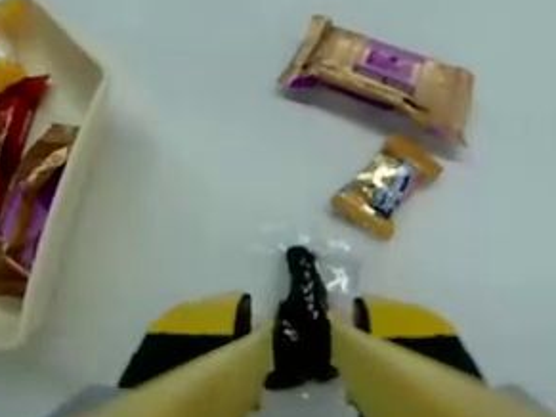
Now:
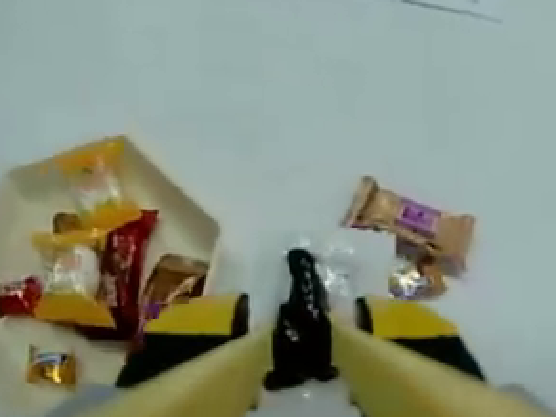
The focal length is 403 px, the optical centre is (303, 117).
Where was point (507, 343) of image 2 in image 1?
[529, 262]
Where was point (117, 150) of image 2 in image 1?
[15, 7]
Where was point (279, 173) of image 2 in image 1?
[206, 22]
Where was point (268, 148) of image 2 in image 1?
out of view
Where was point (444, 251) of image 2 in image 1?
[430, 115]
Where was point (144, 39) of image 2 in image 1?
out of view
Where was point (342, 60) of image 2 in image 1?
out of view
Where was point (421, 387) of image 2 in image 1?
on the gripper
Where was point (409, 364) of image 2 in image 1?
on the gripper
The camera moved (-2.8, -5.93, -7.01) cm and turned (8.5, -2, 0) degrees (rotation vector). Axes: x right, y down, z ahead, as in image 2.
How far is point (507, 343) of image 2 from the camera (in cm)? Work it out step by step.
In image 1: (529, 262)
Lens distortion: too large to triangulate
Depth: about 19.4 cm
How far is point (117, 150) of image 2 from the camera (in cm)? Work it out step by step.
In image 1: (15, 7)
Lens distortion: too large to triangulate
Depth: about 26.6 cm
